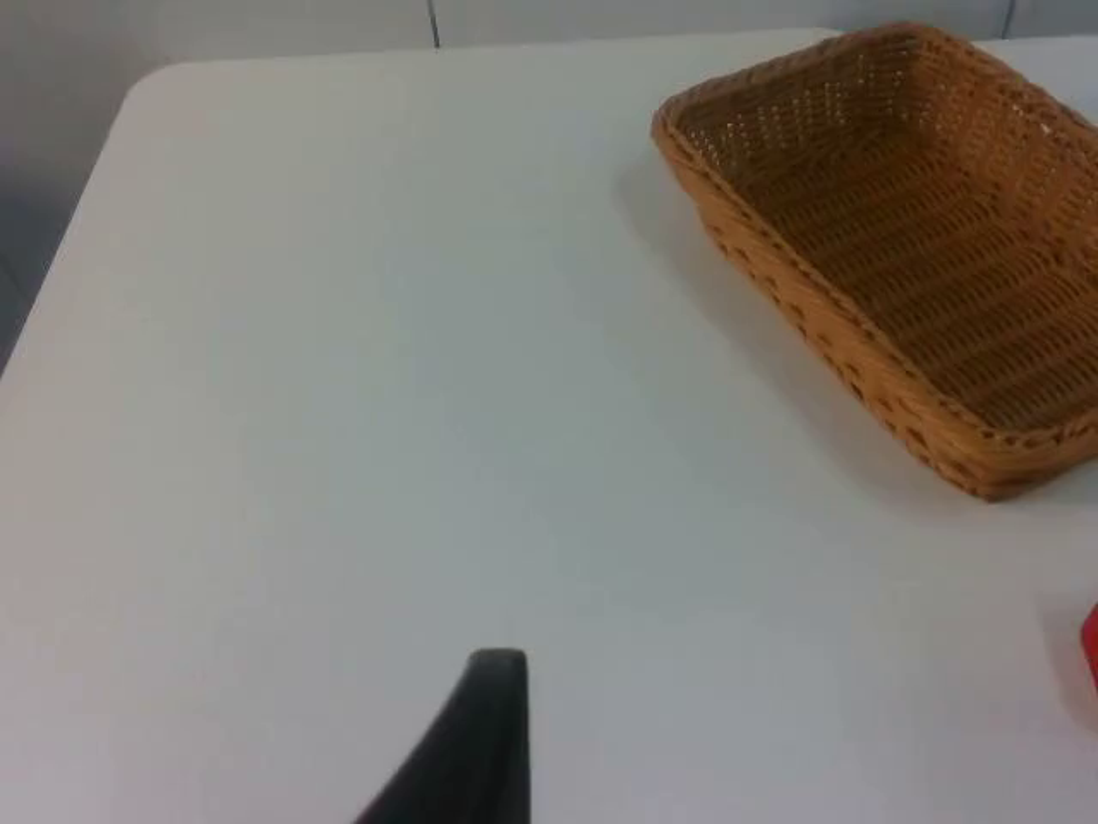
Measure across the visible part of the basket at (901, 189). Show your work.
Real span: about 18.8 cm
Edges: (810, 343), (1065, 106)
Span in pixels = sqrt((1065 - 810)^2 + (343 - 106)^2) = 348 px
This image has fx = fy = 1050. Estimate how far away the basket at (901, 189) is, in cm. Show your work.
Distance = focal length * real span / span in pixels = 1050 * 18.8 / 348 = 56.7 cm
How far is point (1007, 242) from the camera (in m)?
0.566
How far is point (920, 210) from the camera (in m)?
0.588
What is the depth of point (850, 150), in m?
0.625
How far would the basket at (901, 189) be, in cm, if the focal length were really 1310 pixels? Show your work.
Distance = focal length * real span / span in pixels = 1310 * 18.8 / 348 = 70.8 cm
